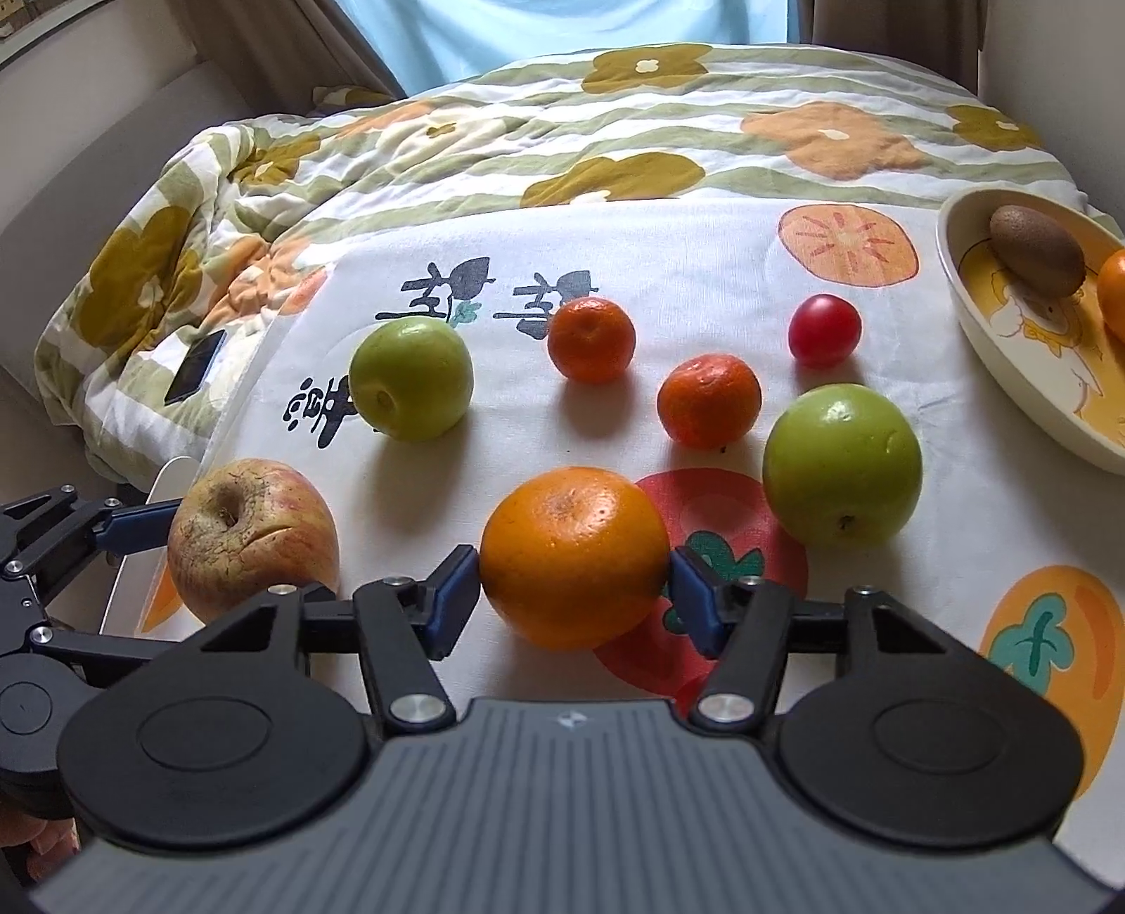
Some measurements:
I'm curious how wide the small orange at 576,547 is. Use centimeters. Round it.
5cm
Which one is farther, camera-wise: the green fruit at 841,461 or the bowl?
The bowl
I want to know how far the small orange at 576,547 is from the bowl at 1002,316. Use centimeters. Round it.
24cm
